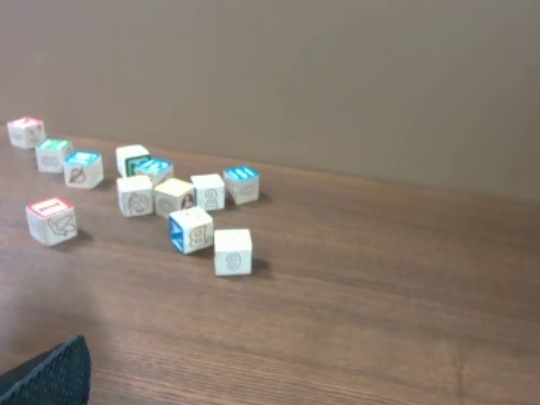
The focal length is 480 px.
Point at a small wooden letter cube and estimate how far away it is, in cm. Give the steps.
Pixel: (232, 238)
Edges: (233, 230), (233, 274)
Apparent span = 274 − 230 = 44 px
True span ≈ 3.8 cm
Distance = focal length × true span / apparent span = 480 × 3.8 / 44 = 41.5 cm
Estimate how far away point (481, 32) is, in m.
0.547
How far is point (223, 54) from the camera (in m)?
0.595
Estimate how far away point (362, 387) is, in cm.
32.1
